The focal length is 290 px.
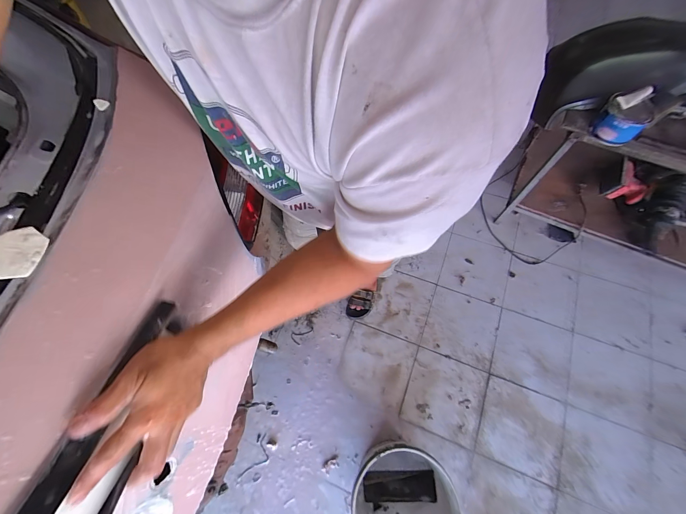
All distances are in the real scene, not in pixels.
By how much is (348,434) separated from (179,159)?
44.75 inches

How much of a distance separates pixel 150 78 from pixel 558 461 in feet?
5.330

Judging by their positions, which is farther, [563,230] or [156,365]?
[563,230]

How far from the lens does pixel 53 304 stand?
297 mm

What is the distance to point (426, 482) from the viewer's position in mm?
943

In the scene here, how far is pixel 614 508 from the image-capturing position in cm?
105.3

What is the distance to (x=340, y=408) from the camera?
47.06 inches

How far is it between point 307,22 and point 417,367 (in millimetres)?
1288

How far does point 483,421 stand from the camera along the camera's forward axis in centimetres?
114.4

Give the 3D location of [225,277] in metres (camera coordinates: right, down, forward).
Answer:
(-0.187, 0.033, 0.469)

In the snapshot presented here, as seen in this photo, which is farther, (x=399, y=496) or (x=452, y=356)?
(x=452, y=356)

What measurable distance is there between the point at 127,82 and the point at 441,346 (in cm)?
129.5

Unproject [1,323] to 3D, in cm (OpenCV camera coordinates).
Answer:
(-32.2, 6.2, 27.7)

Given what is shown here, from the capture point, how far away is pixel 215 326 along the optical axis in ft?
1.157

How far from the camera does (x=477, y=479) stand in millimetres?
1101

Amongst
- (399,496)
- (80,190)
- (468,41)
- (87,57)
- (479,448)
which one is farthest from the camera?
(479,448)

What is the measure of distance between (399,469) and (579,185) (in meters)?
1.435

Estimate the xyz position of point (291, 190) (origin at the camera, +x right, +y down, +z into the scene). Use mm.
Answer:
(-69, -89, 393)

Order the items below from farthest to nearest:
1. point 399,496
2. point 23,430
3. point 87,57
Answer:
point 399,496 → point 87,57 → point 23,430

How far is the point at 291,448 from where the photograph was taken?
114.5cm

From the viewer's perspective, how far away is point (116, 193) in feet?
1.176

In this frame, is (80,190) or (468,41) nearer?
(468,41)

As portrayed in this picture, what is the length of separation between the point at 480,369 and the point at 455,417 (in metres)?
0.221
